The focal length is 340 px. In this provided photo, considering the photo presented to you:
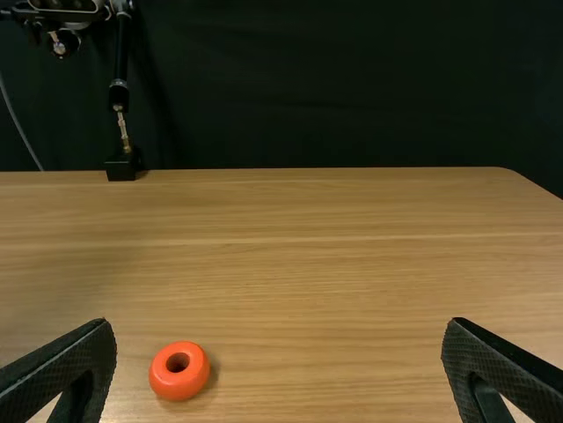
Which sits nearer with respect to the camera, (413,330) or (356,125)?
(413,330)

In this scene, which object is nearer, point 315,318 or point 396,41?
point 315,318

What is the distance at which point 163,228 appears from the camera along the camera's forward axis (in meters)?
0.448

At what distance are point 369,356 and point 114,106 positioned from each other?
537 mm

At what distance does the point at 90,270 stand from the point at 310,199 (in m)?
0.309

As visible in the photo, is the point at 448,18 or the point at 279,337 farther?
the point at 448,18

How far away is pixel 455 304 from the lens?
0.329 metres

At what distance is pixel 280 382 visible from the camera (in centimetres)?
25.9

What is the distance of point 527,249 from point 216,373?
0.387 metres

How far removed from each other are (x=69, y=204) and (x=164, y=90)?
0.933ft

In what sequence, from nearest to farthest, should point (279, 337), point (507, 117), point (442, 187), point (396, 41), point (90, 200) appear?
point (279, 337)
point (90, 200)
point (442, 187)
point (396, 41)
point (507, 117)

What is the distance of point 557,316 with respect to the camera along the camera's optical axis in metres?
0.315

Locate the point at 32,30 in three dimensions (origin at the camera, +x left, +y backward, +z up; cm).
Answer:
(31.2, -43.3, 23.4)

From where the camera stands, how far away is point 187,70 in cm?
63.8

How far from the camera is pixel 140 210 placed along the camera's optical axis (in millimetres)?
489

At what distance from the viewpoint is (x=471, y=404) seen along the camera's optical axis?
0.080m

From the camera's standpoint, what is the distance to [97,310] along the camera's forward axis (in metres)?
0.322

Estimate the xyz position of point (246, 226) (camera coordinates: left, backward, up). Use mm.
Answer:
(38, -453, -17)

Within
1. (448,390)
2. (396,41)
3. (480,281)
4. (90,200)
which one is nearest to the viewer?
(448,390)

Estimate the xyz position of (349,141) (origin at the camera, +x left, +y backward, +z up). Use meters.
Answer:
(-0.148, -0.688, 0.144)

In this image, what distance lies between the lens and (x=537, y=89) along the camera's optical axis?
63.5 cm

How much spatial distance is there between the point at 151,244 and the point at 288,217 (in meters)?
0.182

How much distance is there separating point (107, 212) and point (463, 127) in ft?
2.160
